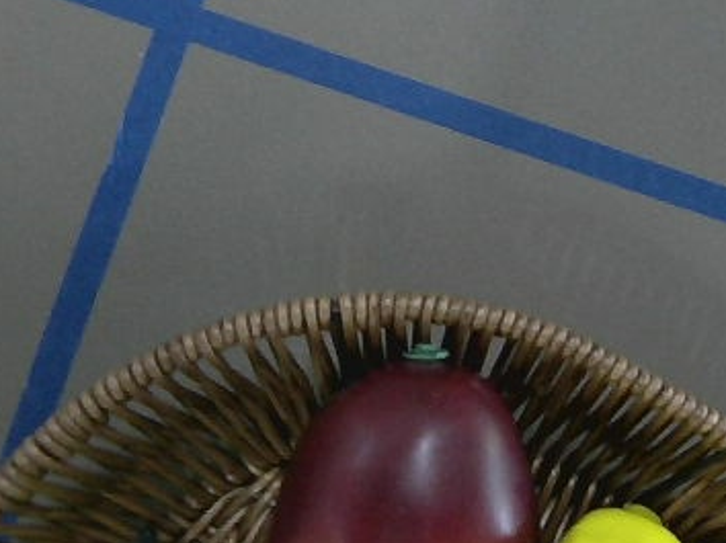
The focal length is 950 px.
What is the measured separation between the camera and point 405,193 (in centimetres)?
26.1

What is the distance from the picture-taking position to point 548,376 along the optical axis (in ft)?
0.75

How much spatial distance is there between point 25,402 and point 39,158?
0.07m

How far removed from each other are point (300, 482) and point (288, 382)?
33mm

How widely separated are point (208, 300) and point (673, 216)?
131 mm

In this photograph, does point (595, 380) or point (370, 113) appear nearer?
point (595, 380)

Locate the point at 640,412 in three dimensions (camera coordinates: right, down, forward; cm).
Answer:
(6.6, 3.4, 22.2)

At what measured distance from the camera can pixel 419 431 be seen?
0.20 m

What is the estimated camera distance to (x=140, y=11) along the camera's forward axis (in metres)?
0.26

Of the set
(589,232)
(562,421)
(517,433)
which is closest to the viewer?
(517,433)

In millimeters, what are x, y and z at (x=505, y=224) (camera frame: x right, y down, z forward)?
(40, -13, 260)

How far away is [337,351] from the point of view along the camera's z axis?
0.23 m

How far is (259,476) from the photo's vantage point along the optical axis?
0.25 metres

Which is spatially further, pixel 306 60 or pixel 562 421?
pixel 306 60

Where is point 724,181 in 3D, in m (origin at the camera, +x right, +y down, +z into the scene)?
(0.102, -0.025, 0.257)

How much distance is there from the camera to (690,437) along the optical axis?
0.724ft

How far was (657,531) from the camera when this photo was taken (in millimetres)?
190

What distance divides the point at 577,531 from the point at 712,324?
8.9 centimetres

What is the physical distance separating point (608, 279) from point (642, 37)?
69 millimetres

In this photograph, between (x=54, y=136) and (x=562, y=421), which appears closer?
(x=562, y=421)

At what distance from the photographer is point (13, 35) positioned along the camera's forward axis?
26.4 cm

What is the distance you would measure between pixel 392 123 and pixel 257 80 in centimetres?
3.9

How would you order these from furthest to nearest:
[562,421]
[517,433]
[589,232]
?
[589,232] → [562,421] → [517,433]
